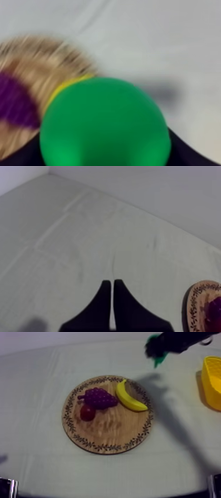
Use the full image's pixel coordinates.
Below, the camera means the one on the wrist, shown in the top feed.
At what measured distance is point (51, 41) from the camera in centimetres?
34.4

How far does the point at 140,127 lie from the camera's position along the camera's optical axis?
0.09m

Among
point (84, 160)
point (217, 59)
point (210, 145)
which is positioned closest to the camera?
point (84, 160)

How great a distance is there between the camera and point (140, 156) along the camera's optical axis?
0.09 meters

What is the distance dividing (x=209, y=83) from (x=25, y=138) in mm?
311

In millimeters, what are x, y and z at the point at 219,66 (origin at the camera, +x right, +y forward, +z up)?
(186, 337, 29)

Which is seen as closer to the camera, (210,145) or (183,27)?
(210,145)

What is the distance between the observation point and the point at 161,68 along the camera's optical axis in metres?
0.34

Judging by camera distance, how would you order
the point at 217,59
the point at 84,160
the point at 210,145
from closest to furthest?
the point at 84,160
the point at 210,145
the point at 217,59

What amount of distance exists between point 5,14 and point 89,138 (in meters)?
0.37

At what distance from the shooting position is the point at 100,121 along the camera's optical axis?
90mm

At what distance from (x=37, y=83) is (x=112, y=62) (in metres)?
0.13

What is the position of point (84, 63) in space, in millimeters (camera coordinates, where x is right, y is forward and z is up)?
(-40, 331, 30)

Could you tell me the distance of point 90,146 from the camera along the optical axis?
0.09 metres

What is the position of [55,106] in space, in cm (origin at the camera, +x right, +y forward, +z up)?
(-2.6, 10.1, -1.1)

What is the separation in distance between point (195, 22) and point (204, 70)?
0.295 ft

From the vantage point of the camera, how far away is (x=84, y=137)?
8.8 cm

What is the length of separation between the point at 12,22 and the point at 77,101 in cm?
33.4

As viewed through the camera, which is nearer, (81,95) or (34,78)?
(81,95)

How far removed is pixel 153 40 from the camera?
0.35 metres

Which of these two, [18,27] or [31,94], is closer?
[31,94]

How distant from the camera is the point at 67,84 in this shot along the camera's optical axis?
328 mm

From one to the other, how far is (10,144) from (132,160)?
29.3 centimetres
